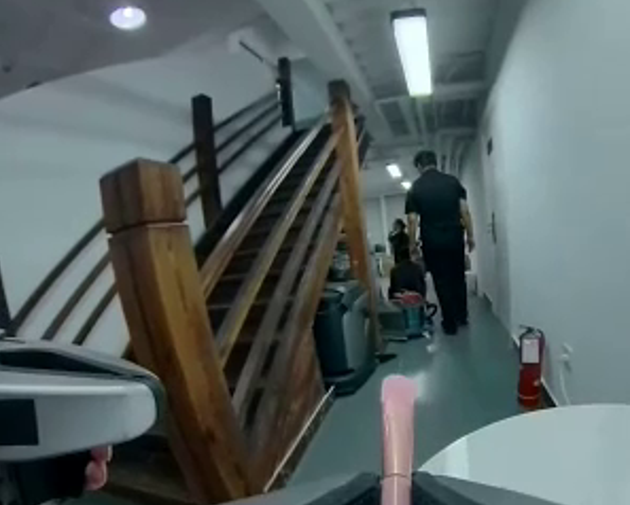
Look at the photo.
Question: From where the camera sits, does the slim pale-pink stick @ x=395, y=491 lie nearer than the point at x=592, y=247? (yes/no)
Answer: Yes

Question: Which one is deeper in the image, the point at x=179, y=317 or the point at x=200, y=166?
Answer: The point at x=200, y=166

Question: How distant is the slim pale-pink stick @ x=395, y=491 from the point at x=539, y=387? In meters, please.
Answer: About 1.93 m

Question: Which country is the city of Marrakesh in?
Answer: Morocco

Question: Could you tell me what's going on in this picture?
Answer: It shows an indoor corridor with a wooden-railed staircase on the left, a person in dark clothes seen from behind, and a pink stick-like object close to the camera.

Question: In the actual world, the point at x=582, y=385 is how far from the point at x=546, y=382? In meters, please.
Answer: About 0.56 m

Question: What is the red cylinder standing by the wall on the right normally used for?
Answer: It's a fire extinguisher, used for putting out small fires.

